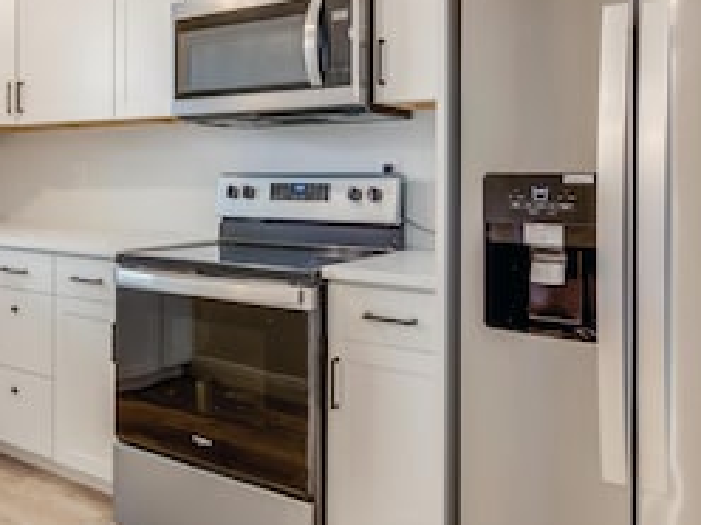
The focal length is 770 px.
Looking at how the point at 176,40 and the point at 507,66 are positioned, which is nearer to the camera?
the point at 507,66

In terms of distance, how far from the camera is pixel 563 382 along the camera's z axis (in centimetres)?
163

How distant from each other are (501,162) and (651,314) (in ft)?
1.31

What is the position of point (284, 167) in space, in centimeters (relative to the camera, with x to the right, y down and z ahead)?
(-28, -38, 301)

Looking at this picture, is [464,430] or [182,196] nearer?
[464,430]

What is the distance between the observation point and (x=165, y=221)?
3332 mm

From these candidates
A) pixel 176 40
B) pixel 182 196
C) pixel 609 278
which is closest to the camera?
pixel 609 278

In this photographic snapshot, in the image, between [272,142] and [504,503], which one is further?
[272,142]

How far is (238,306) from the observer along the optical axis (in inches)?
89.7

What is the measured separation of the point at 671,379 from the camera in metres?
1.53

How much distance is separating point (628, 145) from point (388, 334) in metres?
0.84

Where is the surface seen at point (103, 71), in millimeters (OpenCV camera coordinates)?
(-1023, -784, 3002)

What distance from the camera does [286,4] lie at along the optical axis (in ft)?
8.10

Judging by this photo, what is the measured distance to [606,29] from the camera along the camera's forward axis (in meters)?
1.53

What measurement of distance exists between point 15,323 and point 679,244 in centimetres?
239

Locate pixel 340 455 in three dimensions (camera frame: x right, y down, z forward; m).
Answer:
(-0.05, 0.53, 2.21)

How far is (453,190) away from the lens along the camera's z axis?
5.70ft

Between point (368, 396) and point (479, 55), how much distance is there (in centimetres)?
97

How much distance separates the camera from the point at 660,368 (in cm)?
153

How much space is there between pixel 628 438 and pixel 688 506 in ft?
0.47

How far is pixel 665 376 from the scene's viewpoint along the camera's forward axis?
1.53 m

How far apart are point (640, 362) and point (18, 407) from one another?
2.34 metres

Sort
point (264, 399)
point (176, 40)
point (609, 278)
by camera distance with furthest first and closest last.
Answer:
point (176, 40), point (264, 399), point (609, 278)
